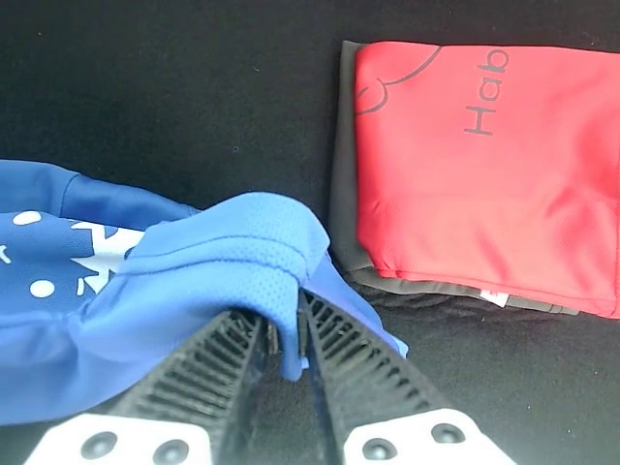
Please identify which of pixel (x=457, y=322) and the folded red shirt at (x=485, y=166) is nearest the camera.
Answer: the folded red shirt at (x=485, y=166)
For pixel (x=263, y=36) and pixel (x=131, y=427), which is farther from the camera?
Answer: pixel (x=263, y=36)
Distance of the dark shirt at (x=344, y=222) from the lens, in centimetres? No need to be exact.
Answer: 25 cm
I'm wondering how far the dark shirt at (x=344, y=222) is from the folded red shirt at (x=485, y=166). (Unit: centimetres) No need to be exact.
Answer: 8 cm
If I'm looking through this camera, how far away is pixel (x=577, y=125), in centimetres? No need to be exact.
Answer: 24 cm
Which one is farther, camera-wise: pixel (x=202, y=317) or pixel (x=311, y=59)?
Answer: pixel (x=311, y=59)
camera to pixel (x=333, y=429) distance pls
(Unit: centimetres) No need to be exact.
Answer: 8 cm
